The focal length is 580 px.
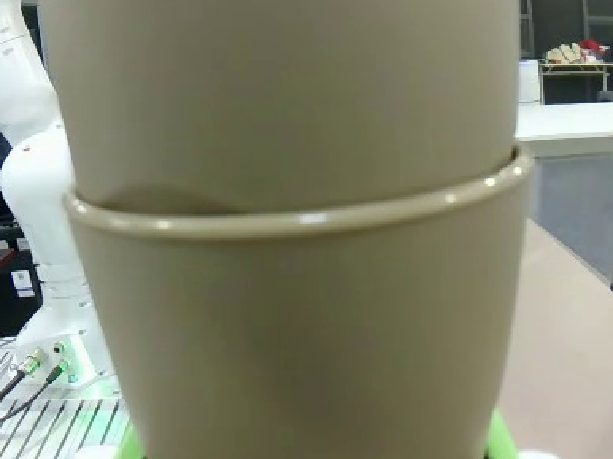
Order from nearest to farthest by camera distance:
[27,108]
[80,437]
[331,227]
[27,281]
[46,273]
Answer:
[331,227]
[27,108]
[80,437]
[46,273]
[27,281]

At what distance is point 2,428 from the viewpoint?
0.734 metres

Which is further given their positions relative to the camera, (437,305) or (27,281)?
(27,281)

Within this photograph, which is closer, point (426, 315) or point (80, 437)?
point (426, 315)

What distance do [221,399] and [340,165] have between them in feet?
0.114

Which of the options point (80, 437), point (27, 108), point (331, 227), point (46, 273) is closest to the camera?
point (331, 227)

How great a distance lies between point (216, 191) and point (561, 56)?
683.6cm

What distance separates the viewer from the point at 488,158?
0.223 feet

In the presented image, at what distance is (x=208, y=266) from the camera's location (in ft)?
0.210

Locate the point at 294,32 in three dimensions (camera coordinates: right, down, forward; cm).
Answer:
(-0.1, -2.0, 5.6)

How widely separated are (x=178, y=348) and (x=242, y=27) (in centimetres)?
4.1

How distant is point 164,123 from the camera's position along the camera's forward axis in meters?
0.061

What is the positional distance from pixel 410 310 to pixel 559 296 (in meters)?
0.710

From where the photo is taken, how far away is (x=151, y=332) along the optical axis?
0.072m

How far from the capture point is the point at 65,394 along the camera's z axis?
31.66 inches

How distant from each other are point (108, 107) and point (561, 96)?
7064mm

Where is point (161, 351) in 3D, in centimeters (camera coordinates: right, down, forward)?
(-1.9, 1.6, 7.3)

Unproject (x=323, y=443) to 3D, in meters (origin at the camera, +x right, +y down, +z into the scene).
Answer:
(0.002, 0.029, 0.074)

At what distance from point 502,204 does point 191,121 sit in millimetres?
40

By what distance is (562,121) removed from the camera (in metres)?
1.864

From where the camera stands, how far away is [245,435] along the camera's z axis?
0.074m

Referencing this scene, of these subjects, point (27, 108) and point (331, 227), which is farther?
point (27, 108)

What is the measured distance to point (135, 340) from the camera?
0.074m
